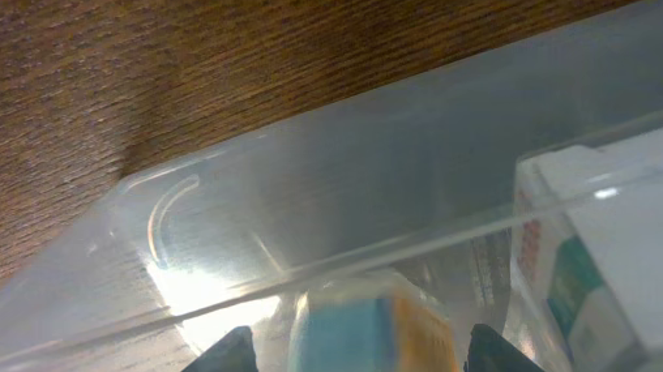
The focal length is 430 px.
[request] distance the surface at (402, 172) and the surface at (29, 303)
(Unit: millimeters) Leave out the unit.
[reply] 118
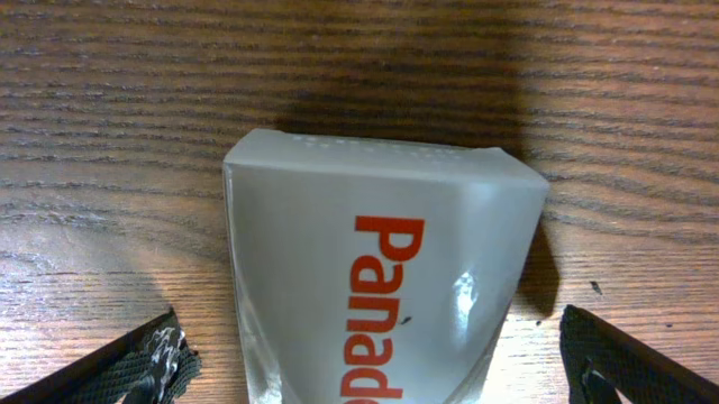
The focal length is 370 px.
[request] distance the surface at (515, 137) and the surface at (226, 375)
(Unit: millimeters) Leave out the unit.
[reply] 100
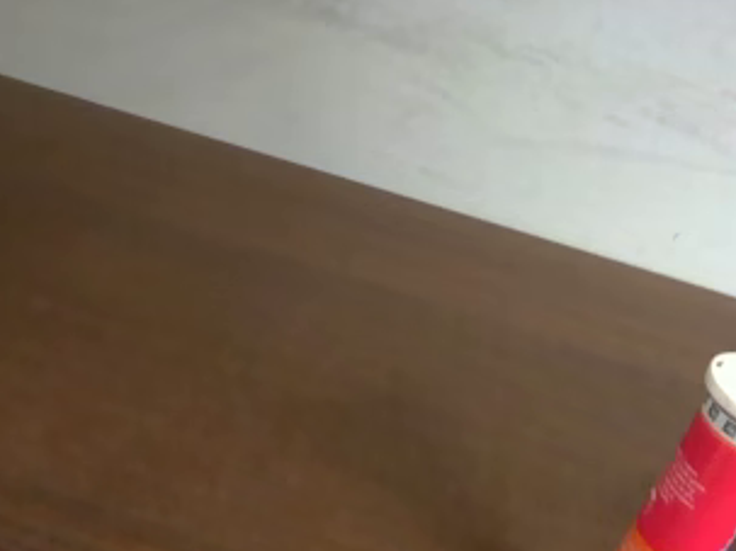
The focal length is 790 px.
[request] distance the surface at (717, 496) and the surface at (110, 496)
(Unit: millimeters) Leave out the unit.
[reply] 221
